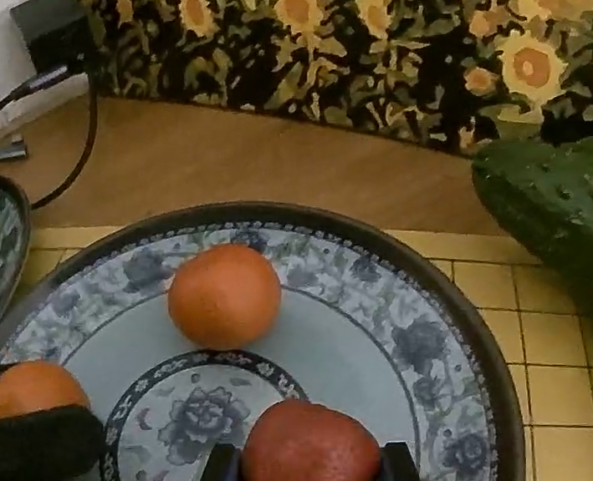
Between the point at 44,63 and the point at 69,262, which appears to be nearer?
the point at 69,262

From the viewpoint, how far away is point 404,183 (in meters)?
0.234

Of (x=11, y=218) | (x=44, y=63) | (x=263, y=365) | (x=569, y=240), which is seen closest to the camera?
(x=569, y=240)

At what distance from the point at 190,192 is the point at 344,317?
0.114 metres

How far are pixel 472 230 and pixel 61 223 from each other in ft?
0.636

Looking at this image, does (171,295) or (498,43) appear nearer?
(171,295)

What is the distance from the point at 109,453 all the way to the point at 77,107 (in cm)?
27.1

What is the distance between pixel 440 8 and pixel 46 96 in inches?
10.60

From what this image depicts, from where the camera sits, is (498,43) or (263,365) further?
(498,43)

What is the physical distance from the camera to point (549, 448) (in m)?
0.133

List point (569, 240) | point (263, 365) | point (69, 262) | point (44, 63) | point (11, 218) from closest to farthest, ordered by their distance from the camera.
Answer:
1. point (569, 240)
2. point (263, 365)
3. point (69, 262)
4. point (11, 218)
5. point (44, 63)

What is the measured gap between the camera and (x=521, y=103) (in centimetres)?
21.0

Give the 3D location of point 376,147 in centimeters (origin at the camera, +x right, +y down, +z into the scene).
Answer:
(4.0, -4.8, 25.7)

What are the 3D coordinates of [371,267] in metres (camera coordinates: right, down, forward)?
(0.025, 0.009, 0.173)

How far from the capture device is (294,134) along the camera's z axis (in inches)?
10.71

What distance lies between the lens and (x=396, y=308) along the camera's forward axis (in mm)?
163

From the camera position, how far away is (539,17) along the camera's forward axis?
0.181 metres

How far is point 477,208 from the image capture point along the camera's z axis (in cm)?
21.7

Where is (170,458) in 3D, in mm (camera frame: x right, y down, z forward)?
(-38, 63, 139)

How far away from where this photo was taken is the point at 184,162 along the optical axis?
0.871ft

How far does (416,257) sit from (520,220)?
3.6 cm

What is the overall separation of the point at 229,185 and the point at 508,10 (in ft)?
0.493

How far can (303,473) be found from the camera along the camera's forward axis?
0.318 ft
